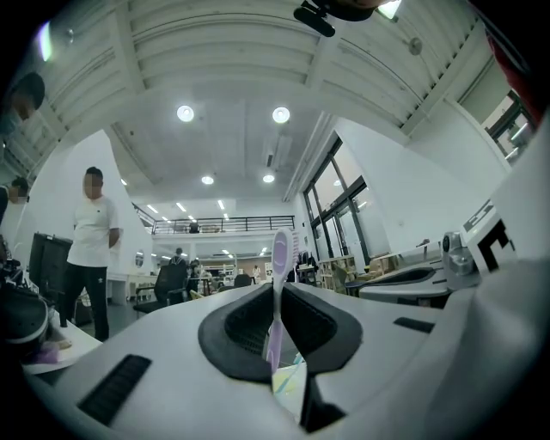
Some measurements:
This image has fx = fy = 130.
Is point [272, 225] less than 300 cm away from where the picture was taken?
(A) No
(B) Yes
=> A
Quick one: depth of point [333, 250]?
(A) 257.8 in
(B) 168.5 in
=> B
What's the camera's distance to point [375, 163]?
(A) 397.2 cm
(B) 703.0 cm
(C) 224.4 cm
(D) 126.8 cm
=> C
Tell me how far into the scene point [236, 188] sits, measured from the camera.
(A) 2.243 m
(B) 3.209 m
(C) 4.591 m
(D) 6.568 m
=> D
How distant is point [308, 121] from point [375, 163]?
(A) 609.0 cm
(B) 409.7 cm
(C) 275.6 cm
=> C
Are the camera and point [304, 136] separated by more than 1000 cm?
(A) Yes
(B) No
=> B
